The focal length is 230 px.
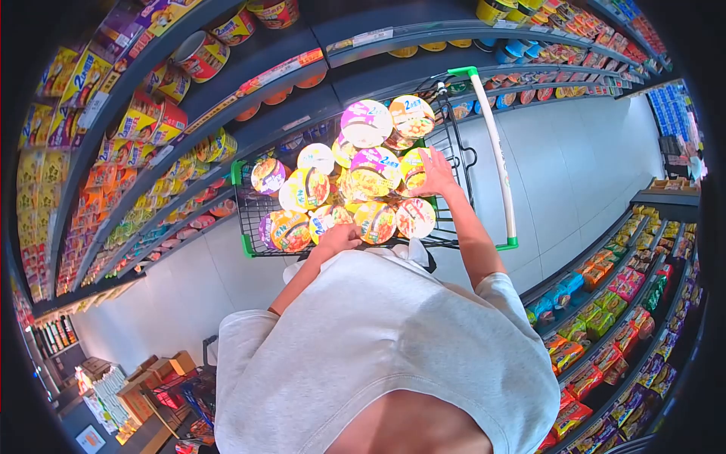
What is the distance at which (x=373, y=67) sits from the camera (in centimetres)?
69.3

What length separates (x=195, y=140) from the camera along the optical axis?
0.510 metres

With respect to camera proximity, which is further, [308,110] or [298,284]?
[308,110]

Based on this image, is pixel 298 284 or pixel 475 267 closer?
pixel 475 267

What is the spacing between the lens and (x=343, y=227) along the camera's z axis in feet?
1.968

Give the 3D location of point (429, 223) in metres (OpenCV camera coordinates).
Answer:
(0.231, -0.029, 0.746)

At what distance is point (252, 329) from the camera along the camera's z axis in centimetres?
32.6

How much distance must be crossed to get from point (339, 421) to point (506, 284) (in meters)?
0.344

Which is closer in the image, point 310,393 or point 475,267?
point 310,393

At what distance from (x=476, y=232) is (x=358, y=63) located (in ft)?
2.390

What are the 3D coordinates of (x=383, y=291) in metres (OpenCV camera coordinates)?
(0.037, 0.091, 0.351)

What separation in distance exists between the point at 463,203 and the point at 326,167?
0.497 meters

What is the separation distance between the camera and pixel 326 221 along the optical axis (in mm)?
705

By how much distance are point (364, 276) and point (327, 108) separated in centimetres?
61.4

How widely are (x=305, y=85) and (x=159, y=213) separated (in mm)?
923

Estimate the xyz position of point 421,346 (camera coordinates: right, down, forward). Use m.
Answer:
(0.069, 0.127, 0.229)

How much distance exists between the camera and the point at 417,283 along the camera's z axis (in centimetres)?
34.8

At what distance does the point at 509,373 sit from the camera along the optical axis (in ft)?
0.605

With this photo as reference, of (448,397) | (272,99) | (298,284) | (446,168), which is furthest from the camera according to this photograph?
(272,99)

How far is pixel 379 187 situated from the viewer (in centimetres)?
61.1

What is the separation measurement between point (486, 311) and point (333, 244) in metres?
0.381

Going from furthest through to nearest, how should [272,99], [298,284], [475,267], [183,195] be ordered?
[183,195], [272,99], [298,284], [475,267]

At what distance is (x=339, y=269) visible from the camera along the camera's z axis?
417 mm
